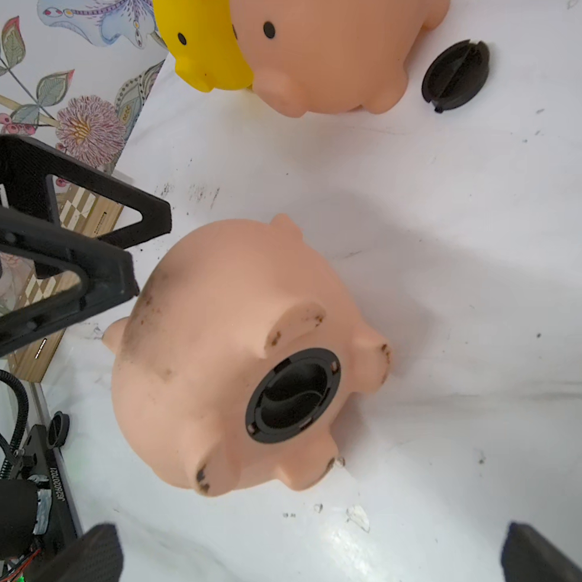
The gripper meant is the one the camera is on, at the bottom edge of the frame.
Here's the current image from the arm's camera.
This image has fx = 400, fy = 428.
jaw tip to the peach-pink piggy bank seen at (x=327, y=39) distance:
19.4 cm.
